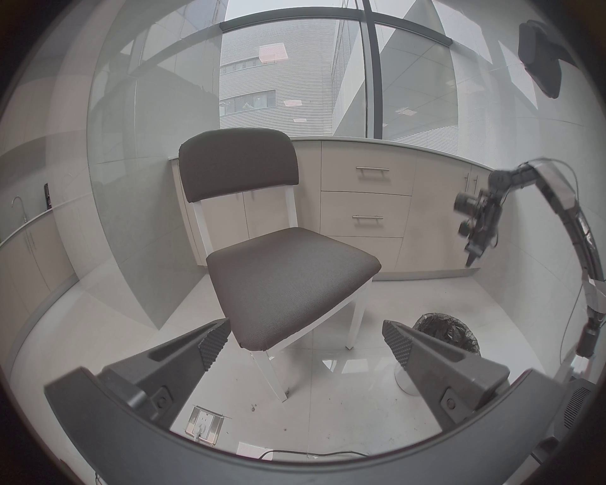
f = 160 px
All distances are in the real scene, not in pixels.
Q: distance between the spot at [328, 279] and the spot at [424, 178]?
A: Straight line: 0.725 m.
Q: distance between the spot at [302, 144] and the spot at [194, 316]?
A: Straight line: 0.990 m.
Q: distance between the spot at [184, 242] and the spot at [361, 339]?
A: Straight line: 1.068 m.
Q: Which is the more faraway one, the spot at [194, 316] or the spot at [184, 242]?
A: The spot at [184, 242] lies farther out.
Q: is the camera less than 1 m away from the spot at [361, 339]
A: Yes
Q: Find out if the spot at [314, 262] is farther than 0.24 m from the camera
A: Yes
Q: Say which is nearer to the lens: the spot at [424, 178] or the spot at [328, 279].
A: Closer: the spot at [328, 279]
